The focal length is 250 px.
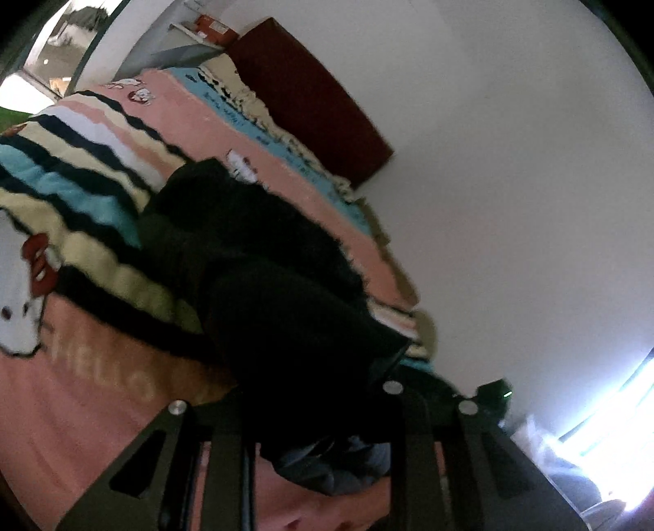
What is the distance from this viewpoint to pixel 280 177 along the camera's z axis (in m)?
0.94

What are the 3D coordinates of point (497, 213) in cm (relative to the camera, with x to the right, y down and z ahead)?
(94.2, -33.2, 108.4)

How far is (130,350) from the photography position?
18.7 cm

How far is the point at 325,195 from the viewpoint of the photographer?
1.41 m

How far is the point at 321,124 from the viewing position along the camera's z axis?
5.065 ft

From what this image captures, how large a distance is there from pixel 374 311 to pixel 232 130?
0.89 m

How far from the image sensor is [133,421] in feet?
0.48

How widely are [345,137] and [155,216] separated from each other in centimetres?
173.3

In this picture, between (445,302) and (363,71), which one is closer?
(445,302)

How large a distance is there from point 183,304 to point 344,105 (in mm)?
1787

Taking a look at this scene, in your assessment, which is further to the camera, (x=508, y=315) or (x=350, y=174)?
(x=350, y=174)

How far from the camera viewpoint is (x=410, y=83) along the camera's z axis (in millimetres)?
1469

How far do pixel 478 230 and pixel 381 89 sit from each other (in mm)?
1296

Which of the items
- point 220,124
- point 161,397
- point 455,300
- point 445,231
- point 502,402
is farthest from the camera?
point 445,231

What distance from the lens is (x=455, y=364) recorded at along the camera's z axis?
37.42 inches

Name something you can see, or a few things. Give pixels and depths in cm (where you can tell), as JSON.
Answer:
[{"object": "black garment", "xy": [282, 294]}, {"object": "pink cartoon-cat blanket", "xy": [82, 392]}, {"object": "dark red headboard", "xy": [311, 102], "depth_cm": 141.7}, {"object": "white wall", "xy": [511, 184], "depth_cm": 105.7}]

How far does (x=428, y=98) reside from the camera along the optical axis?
1.56 metres

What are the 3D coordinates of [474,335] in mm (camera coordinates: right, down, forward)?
(679, 270, 952)
